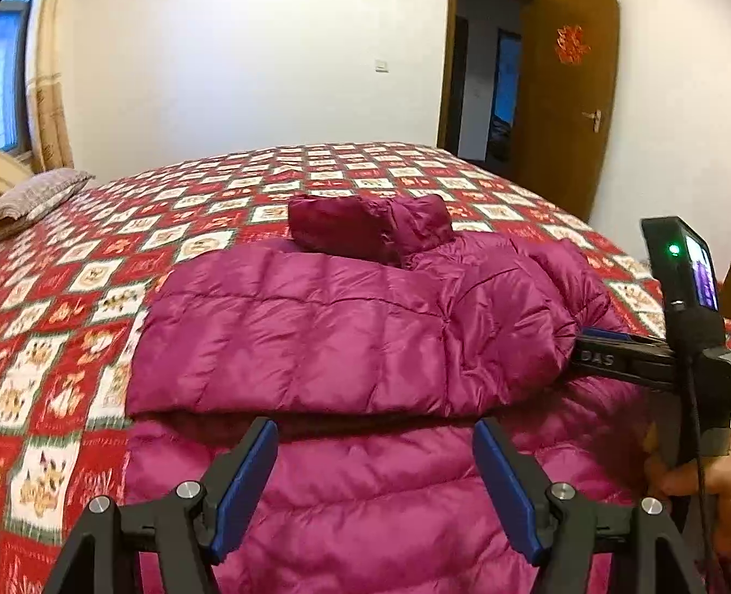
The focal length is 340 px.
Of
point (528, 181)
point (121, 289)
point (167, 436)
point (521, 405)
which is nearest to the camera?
point (167, 436)

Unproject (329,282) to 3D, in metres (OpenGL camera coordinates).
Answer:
(-0.025, 0.010, -0.233)

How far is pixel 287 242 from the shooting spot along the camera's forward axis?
340 mm

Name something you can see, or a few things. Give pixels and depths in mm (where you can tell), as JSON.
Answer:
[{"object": "striped pillow", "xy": [28, 203]}, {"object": "wooden door", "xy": [569, 95], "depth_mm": 1616}]

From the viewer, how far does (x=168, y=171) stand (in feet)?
3.097

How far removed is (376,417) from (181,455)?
105 mm

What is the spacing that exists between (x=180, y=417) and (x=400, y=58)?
7.361ft

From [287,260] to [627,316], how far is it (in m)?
0.347

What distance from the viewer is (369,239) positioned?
303 millimetres

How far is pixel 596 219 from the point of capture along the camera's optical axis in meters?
1.781

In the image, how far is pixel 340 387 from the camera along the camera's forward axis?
0.167m

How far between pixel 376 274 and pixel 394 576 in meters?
0.193

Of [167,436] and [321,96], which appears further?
[321,96]

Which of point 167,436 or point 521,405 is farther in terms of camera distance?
point 521,405

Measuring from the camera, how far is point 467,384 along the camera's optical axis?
6.99 inches

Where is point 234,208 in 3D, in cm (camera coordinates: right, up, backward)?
(-21.3, 14.8, -51.1)

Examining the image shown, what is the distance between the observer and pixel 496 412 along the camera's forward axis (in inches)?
7.07

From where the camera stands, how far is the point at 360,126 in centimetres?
192.3
